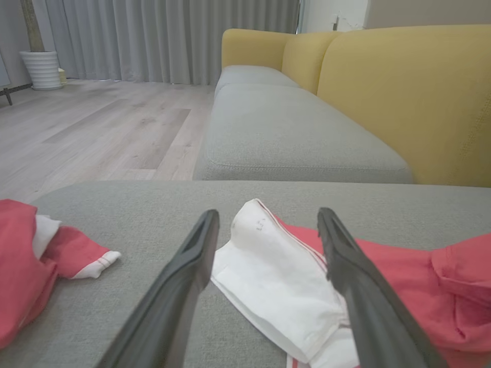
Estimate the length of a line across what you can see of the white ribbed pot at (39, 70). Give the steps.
Physical span ≈ 29.3 cm
Endpoints: (28, 72), (58, 67)
Apparent span = √((58 − 28)² + (72 − 67)²) = 30 px
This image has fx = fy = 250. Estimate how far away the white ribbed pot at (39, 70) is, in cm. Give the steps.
Depth = focal length × physical span / apparent span = 250 × 29.3 / 30 = 244.2 cm
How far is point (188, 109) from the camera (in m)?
2.272
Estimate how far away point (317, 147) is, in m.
0.633
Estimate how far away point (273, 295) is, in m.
0.210
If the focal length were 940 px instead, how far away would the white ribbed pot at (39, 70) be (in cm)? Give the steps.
Depth = focal length × physical span / apparent span = 940 × 29.3 / 30 = 918.1 cm
